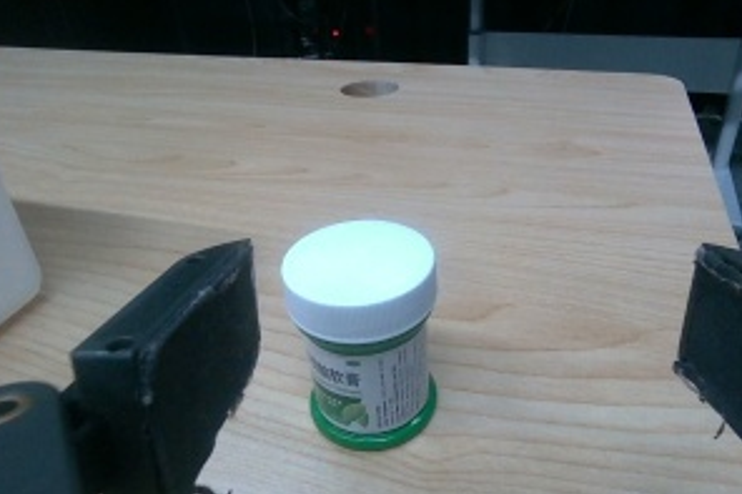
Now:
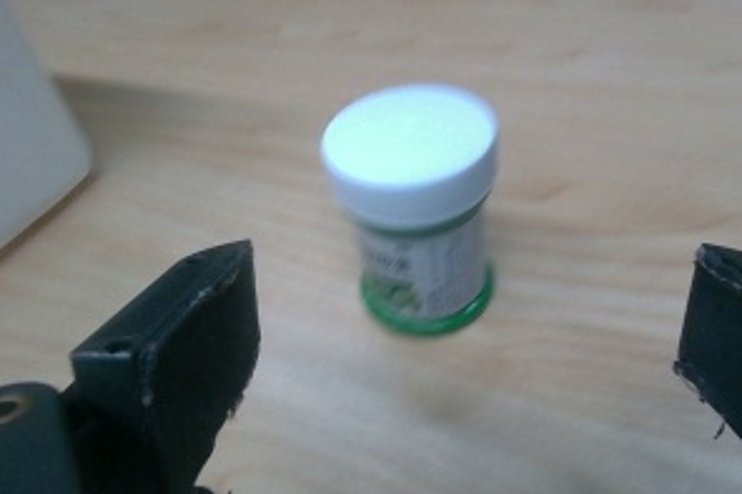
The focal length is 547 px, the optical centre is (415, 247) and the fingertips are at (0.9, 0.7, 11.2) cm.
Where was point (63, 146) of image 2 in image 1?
[16, 268]
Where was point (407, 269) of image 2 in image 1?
[355, 385]
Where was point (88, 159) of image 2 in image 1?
[39, 280]
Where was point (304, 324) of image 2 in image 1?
[253, 443]
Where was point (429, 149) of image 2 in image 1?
[379, 272]
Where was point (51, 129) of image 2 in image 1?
[6, 251]
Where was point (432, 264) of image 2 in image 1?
[379, 379]
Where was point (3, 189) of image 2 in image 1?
out of view
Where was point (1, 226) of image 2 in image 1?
out of view
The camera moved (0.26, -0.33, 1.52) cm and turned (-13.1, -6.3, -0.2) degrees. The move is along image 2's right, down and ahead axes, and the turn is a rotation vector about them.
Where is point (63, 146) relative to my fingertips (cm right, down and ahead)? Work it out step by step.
Same point in image 1: (16, 268)
Lens distortion: small
Without the rotation = (16, 268) rotated by (13.1, 6.3, 0.2) degrees = (96, 143)
Shift in x = 96 − 63 = 33 px
Pixels from centre = 96 − 415 = -319 px
Depth = (focal length × move right − pixels from centre × move ahead) ÷ shift = (547 × 0.26 − (-319) × 1.52) ÷ 33 = (142.22 − (-484.88)) ÷ 33 = 627.1 ÷ 33 = 19.0 cm
Right of the camera = (x − centre x) × depth ÷ focal length = (63 − 415) × 19.0 ÷ 547 = -12.2 cm
Down from the camera = (y − centre y) × depth ÷ focal length = (146 − 247) × 19.0 ÷ 547 = -3.5 cm
Offset = (right, down, depth) − fingertips = (-12.2, -3.5, 19.0) − (0.9, 0.7, 11.2) = (-13.1, -4.2, 7.8) cm
Is that point where the fingertips would close? no
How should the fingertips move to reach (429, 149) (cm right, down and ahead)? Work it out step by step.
Same point in image 1: (379, 272)
Lens distortion: small, but the point shifts too little to triangulate reliably
Depth ≈ 12.0 cm
Right of the camera = (x − centre x) × depth ÷ focal length = (429 − 415) × 12.0 ÷ 547 = 0.3 cm
Down from the camera = (y − centre y) × depth ÷ focal length = (149 − 247) × 12.0 ÷ 547 = -2.1 cm
Offset = (right, down, depth) − fingertips = (0.3, -2.1, 12.0) − (0.9, 0.7, 11.2) = (-0.6, -2.8, 0.8) cm
Is that point where the fingertips would close? no
